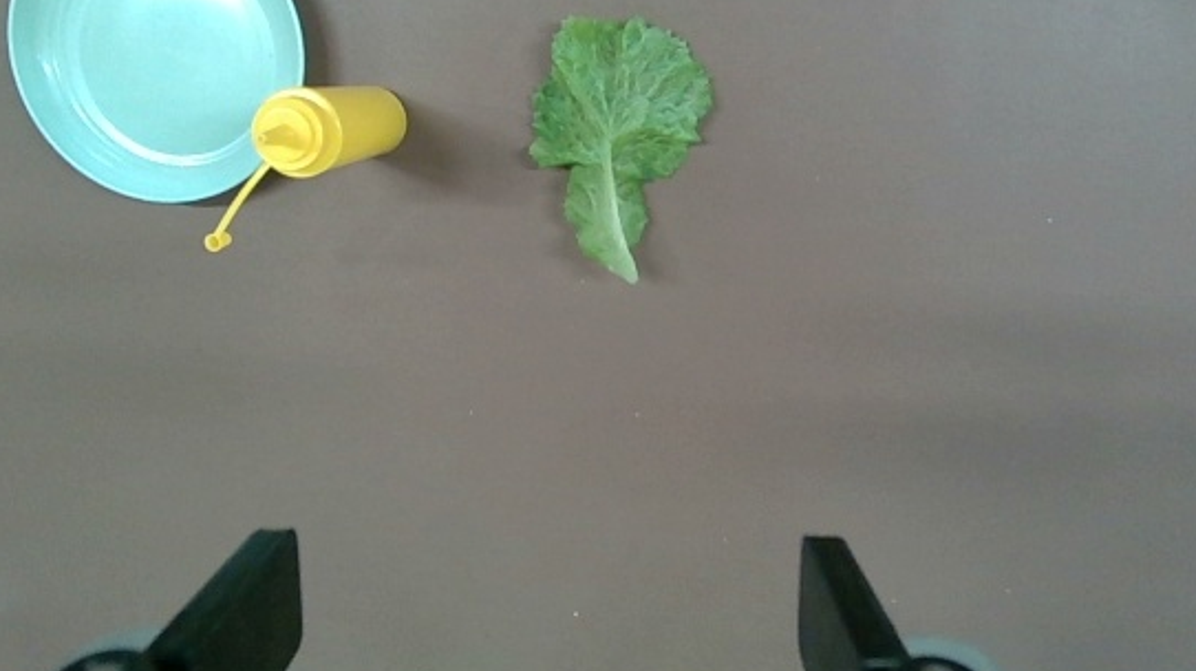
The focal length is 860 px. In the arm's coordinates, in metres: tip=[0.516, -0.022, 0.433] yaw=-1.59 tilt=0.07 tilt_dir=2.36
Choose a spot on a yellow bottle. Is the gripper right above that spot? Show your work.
Yellow bottle: at (312, 131)
Where the gripper would land: (622, 231)
Offset right in the picture ≈ -0.155 m
Offset up in the picture ≈ 0.072 m
Picture right, in the arm's axes = (cos(yaw), sin(yaw)) = (cos(-1.59), sin(-1.59)) = (-0.019, -1.000)
Picture up, in the arm's axes = (-sin(yaw), cos(yaw)) = (1.000, -0.019)
Move = offset right × picture right + offset up × picture up = -0.155 × (-0.019, -1.000) + 0.072 × (1.000, -0.019) = (0.075, 0.154) m
Goal = tip + move = (0.516, -0.022) + (0.075, 0.154) = (0.591, 0.132) m
Distance to move = √(0.075² + 0.154²) = 0.171 m
Lined up (within 0.02 m)? 0.171 ≥ 0.02, so no
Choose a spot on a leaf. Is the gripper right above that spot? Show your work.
Leaf: at (621, 107)
Where the gripper would land: (622, 231)
Offset right in the picture ≈ -0.002 m
Offset up in the picture ≈ 0.081 m
Picture right, in the arm's axes = (cos(yaw), sin(yaw)) = (cos(-1.59), sin(-1.59)) = (-0.019, -1.000)
Picture up, in the arm's axes = (-sin(yaw), cos(yaw)) = (1.000, -0.019)
Move = offset right × picture right + offset up × picture up = -0.002 × (-0.019, -1.000) + 0.081 × (1.000, -0.019) = (0.081, 0.000) m
Goal = tip + move = (0.516, -0.022) + (0.081, 0.000) = (0.597, -0.022) m
Distance to move = √(0.081² + 0.000²) = 0.081 m
Lined up (within 0.02 m)? 0.081 ≥ 0.02, so no
